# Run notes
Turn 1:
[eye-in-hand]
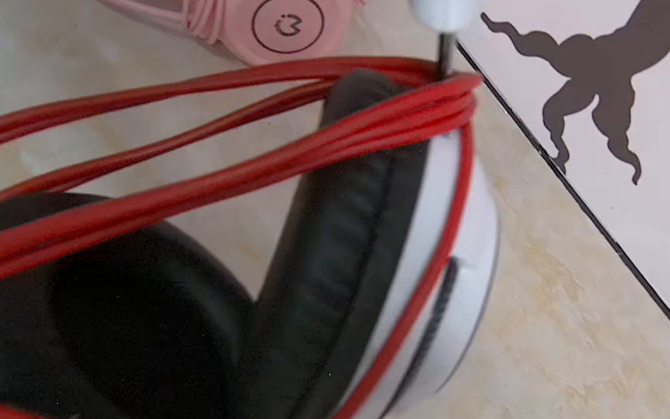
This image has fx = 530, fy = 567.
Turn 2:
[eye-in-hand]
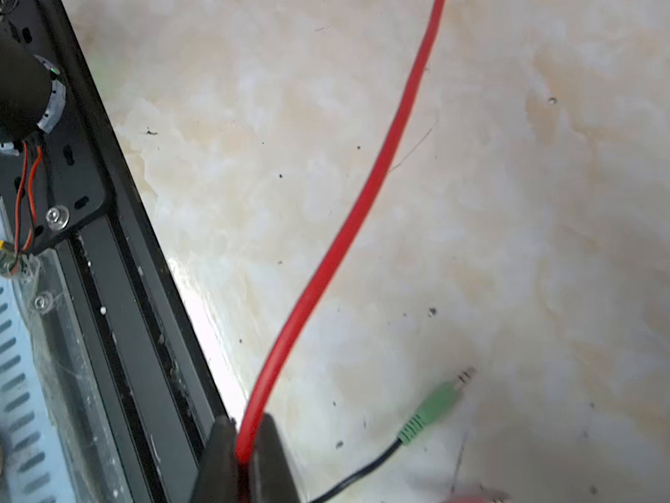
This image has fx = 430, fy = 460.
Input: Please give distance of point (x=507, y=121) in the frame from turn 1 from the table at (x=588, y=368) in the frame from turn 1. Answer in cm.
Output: 26.3 cm
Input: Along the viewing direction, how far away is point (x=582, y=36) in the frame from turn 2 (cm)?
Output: 25.8 cm
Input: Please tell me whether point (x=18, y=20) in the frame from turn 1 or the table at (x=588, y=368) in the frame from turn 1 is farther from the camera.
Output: the table at (x=588, y=368) in the frame from turn 1
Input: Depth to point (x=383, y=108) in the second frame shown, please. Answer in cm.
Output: 25.7 cm
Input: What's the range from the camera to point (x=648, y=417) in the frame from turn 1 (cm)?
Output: 45.9 cm
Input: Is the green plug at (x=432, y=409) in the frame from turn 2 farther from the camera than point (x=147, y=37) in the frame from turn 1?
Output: nope
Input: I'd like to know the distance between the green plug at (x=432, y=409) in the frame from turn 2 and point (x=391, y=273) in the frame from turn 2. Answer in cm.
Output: 6.3 cm
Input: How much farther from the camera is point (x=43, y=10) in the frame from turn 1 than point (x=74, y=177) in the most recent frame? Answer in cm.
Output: 15.2 cm
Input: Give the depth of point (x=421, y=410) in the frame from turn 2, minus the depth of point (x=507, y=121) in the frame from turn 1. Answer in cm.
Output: -33.3 cm
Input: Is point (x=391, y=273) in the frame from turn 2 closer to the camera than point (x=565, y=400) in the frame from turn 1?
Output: yep
